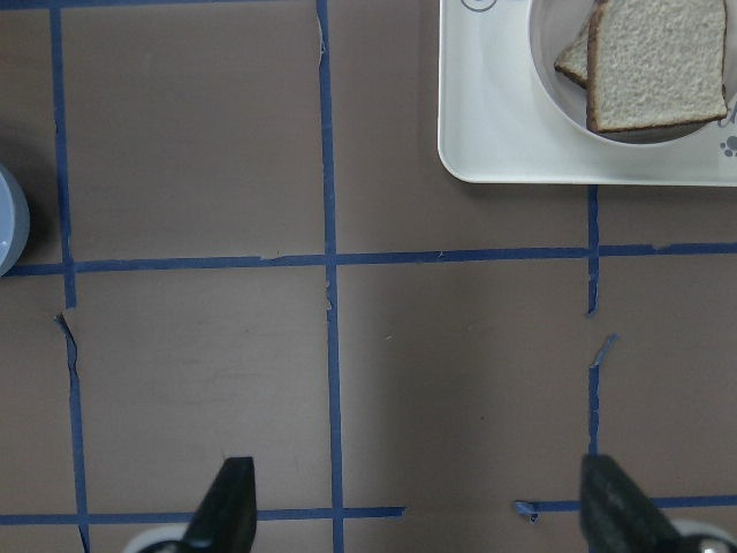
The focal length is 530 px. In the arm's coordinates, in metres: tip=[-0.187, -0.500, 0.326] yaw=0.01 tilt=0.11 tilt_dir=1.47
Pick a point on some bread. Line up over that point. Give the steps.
Bread: pixel (656, 58)
Going straight down, the gripper lands at: (384, 340)
Error right in the image ≈ 0.233 m
Error up in the image ≈ 0.239 m
Image right, in the arm's axes = (cos(yaw), sin(yaw)) = (cos(0.01), sin(0.01)) = (1.000, 0.010)
Image up, in the arm's axes = (-sin(yaw), cos(yaw)) = (-0.010, 1.000)
Move = error right · image right + error up · image up = 0.233 · (1.000, 0.010) + 0.239 · (-0.010, 1.000) = (0.231, 0.241) m
Goal = tip + move = (-0.187, -0.500) + (0.231, 0.241) = (0.044, -0.259) m
Length of the move = √(0.231² + 0.241²) = 0.334 m
Lined up to begin with (within 0.02 m)? 0.334 ≥ 0.02, so no
